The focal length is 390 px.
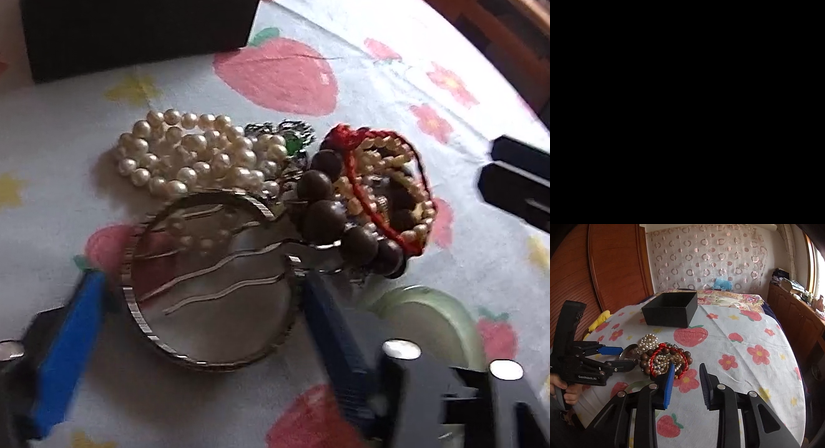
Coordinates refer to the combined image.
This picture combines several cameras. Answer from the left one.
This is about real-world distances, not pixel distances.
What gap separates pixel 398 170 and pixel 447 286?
0.061 metres

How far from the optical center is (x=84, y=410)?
101 mm

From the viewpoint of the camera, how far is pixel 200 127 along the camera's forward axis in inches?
6.20

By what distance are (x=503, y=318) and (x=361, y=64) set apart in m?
0.185

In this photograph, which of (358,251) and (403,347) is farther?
(358,251)

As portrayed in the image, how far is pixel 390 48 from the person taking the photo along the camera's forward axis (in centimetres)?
27.5

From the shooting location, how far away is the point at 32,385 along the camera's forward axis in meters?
0.064

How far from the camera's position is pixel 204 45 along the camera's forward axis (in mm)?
195

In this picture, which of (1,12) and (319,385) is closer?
(319,385)

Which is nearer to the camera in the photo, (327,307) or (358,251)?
(327,307)

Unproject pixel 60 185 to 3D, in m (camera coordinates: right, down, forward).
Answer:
(-0.085, -0.014, 0.136)

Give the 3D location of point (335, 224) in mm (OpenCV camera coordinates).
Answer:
(21, 1, 134)

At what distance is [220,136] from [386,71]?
0.159m

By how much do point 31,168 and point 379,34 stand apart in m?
0.275

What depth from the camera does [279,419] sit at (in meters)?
0.121

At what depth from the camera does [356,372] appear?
7.9 centimetres

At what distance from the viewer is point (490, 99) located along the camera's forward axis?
29.3 cm

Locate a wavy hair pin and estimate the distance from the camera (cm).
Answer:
(223, 262), 13.6 cm
